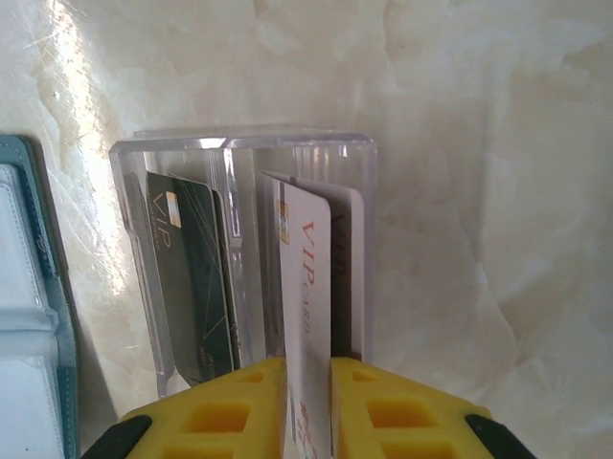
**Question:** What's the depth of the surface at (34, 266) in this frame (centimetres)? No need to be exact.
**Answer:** 15 cm, roughly.

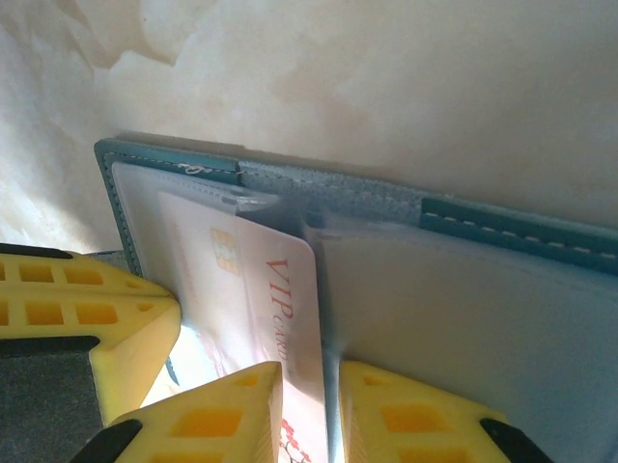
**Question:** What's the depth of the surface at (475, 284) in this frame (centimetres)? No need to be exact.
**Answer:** 7 cm, roughly.

